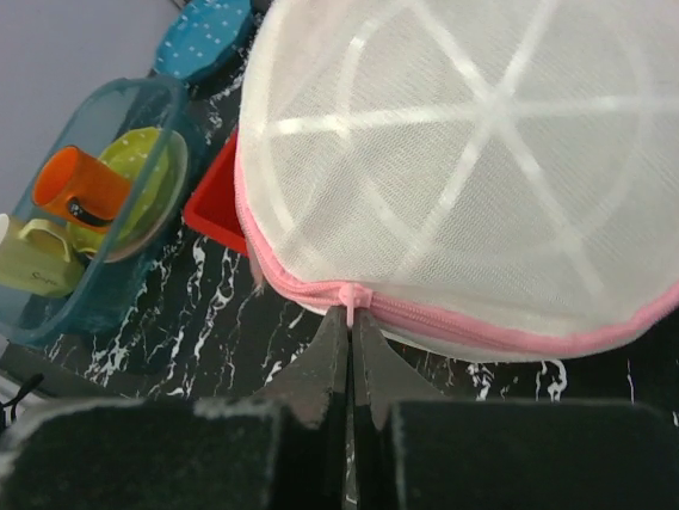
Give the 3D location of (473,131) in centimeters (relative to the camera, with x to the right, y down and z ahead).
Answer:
(4.0, -3.7, 14.0)

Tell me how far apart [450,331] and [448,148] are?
0.056m

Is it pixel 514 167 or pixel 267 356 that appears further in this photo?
pixel 267 356

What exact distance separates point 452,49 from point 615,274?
86 millimetres

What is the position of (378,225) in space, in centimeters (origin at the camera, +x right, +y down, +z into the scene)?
(1.2, -0.9, 14.3)

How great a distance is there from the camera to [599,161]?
0.139m

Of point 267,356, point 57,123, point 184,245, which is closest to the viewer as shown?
point 267,356

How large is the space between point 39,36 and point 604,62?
855mm

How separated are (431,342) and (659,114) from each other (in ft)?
0.326

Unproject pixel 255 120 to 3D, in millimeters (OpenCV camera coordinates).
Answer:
(-27, -44, 155)

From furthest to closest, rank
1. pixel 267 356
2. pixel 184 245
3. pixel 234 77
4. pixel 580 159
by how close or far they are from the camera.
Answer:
pixel 234 77 → pixel 184 245 → pixel 267 356 → pixel 580 159

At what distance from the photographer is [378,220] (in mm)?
143

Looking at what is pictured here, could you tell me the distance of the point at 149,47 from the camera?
0.878 metres

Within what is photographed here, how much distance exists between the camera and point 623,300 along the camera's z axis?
144 mm

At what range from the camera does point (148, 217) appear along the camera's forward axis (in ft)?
1.940

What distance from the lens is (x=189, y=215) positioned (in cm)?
46.4

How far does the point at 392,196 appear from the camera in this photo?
0.143 metres

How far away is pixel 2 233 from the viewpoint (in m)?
0.564

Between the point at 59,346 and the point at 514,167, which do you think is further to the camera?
the point at 59,346

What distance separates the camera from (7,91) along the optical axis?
27.91 inches

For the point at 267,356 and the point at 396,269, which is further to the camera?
the point at 267,356

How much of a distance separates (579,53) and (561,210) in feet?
0.159

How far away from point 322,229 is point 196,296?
419 mm
